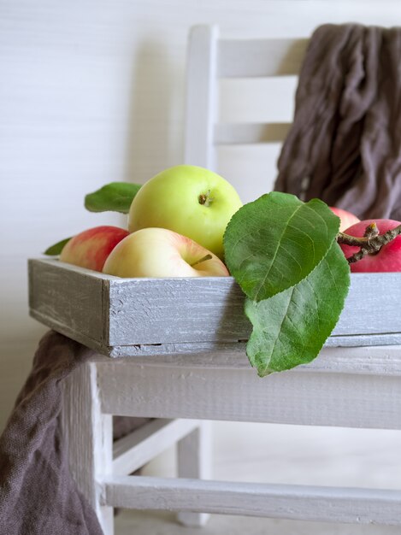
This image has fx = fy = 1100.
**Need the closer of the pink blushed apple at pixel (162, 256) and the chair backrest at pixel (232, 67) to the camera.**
pink blushed apple

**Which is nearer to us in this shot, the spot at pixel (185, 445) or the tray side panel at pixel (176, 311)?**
tray side panel at pixel (176, 311)

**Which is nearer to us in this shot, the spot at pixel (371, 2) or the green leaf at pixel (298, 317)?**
green leaf at pixel (298, 317)

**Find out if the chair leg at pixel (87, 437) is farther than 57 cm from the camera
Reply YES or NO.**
YES

